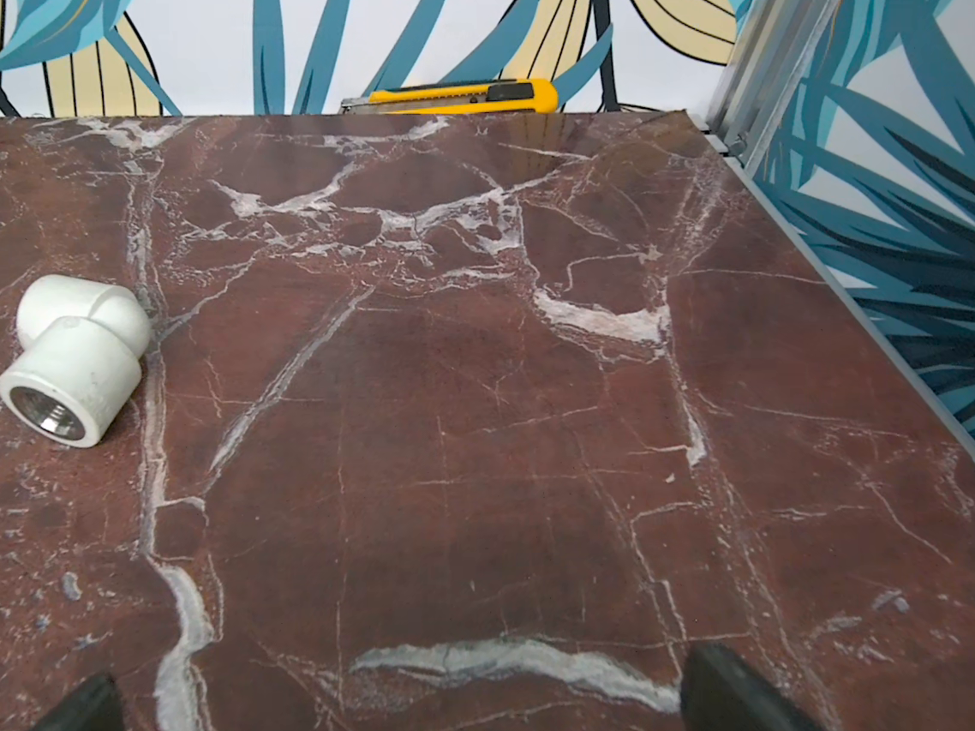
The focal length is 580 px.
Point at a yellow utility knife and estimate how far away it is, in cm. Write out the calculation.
Position in the image: (502, 94)
Endpoints: (364, 98), (557, 96)
Span in pixels = √((557 - 364)² + (98 - 96)²) = 193 px
Physical span ≈ 14.1 cm
Depth = focal length × physical span / span in pixels = 580 × 14.1 / 193 = 42.4 cm
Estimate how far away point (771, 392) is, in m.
0.257
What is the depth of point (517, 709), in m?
0.173
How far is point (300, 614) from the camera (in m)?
0.188
